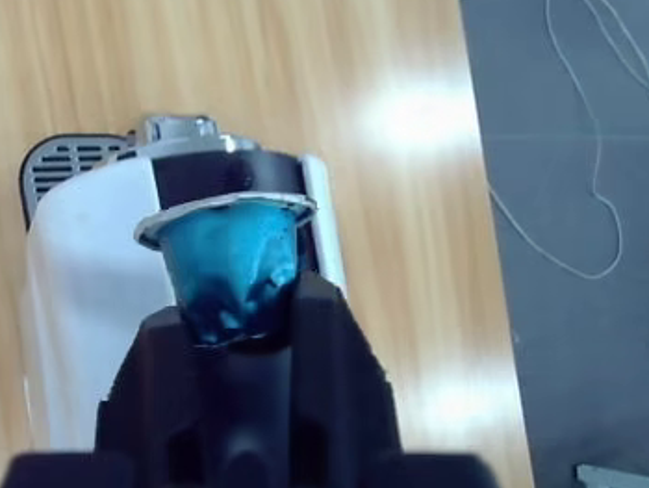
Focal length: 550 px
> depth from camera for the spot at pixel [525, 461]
The spot at pixel [525, 461] sits about 0.515 metres away.
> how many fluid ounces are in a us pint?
16 fluid ounces
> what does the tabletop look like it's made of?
light wood or wood-look laminate
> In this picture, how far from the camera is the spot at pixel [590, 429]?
About 1.715 metres.
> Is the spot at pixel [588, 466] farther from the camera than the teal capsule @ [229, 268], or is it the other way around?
The spot at pixel [588, 466], it's more distant.
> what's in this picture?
a dark gripper is holding a shiny blue coffee capsule above a white and black machine on a wooden table.
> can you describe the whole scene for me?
the view looks down at a light wood-grain table with a white and black machine on it, which has a slotted dark tray at one end. a dark gripper holds a crinkled, shiny blue capsule with a silvery rim over the machine. to the right of the table there's a grey floor with a thin pale cable lying across it.
